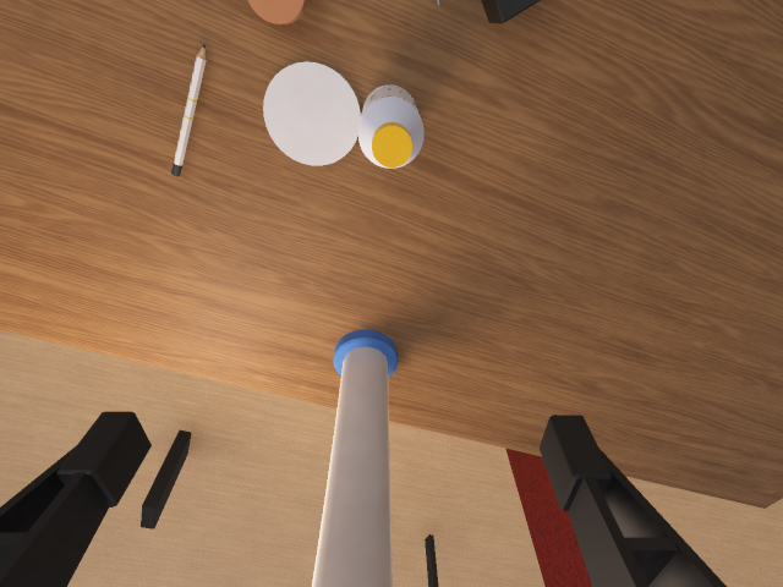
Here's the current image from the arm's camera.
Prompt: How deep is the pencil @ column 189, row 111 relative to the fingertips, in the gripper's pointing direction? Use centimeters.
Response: 36.0 cm along the approach axis.

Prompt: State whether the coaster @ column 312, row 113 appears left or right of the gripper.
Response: Left, I think.

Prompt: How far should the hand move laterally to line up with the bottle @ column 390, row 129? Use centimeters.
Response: Maybe 0.9 cm right.

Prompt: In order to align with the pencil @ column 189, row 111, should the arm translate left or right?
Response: Left, that's it.

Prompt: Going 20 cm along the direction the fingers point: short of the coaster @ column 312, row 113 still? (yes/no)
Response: yes

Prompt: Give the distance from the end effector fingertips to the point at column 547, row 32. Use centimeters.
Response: It's 40.9 cm.

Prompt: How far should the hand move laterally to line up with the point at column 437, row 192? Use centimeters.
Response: 5.9 cm right, more or less.

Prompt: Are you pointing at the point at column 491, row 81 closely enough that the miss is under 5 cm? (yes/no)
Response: no

